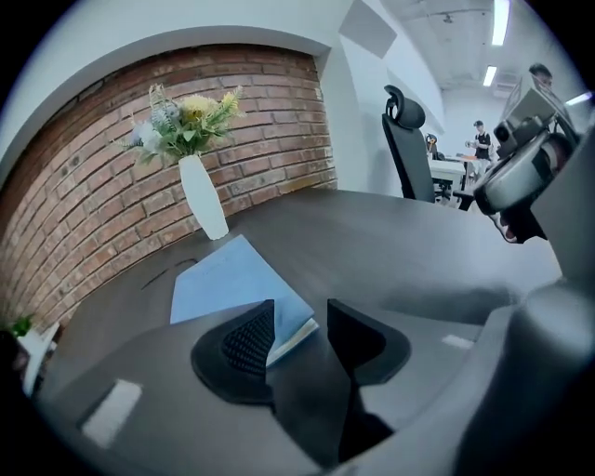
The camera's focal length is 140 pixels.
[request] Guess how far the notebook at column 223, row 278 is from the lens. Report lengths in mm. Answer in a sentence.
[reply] The notebook at column 223, row 278 sits 180 millimeters from the camera.
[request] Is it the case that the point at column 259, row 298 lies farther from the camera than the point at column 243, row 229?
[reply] no
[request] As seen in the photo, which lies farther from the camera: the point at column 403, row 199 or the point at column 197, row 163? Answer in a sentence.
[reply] Comparing how far the point at column 403, row 199 and the point at column 197, row 163 are from the camera, the farther is the point at column 403, row 199.
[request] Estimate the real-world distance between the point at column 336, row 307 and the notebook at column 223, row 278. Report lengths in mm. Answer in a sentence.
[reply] The distance of the point at column 336, row 307 from the notebook at column 223, row 278 is about 164 millimeters.
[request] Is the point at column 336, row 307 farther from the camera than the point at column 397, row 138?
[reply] no
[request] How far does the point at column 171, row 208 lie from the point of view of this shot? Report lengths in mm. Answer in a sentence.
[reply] Looking through the camera, the point at column 171, row 208 is about 371 millimeters away.
